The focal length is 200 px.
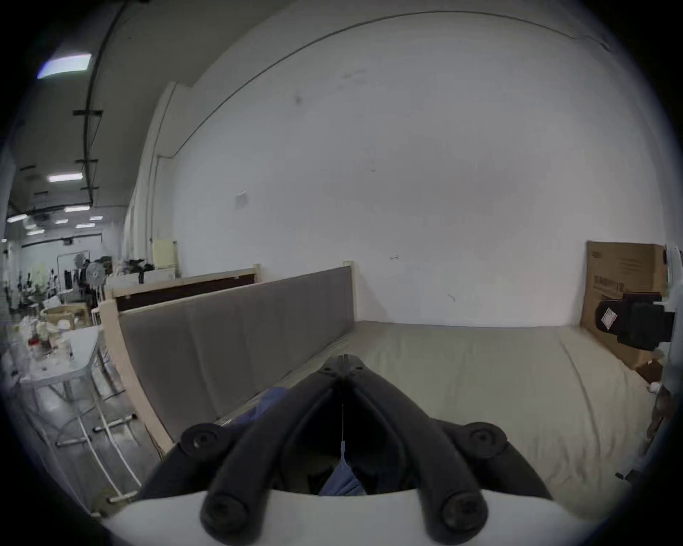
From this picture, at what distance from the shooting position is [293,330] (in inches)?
28.80

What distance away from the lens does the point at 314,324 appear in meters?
0.851

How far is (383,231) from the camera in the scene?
3.805 ft

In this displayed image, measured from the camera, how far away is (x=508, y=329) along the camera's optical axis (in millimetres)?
828

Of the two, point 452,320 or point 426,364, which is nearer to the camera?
point 426,364

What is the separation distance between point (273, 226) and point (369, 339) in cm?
113.7

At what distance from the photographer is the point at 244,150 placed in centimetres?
165.7

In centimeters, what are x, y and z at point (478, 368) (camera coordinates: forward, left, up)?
(58.0, -49.9, -34.8)

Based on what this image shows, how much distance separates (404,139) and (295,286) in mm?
1053

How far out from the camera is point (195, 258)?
7.636 ft

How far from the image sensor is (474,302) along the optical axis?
3.145ft

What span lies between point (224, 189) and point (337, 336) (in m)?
1.968

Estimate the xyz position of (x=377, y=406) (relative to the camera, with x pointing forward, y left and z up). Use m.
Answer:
(0.066, -0.014, -0.050)

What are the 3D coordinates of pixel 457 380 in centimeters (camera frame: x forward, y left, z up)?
(54.6, -38.6, -35.9)

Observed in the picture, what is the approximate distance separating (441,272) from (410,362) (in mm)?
554

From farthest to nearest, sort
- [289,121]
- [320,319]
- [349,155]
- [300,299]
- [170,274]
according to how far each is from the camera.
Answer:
[170,274]
[289,121]
[349,155]
[320,319]
[300,299]

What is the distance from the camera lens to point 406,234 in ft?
3.615

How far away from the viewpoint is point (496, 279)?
888 millimetres

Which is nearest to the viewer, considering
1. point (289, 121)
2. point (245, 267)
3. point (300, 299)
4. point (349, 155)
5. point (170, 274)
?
point (300, 299)

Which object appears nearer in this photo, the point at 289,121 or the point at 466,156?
the point at 466,156

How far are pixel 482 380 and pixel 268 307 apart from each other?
762 mm

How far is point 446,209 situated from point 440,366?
79.4 cm

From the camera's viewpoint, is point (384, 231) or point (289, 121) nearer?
point (384, 231)
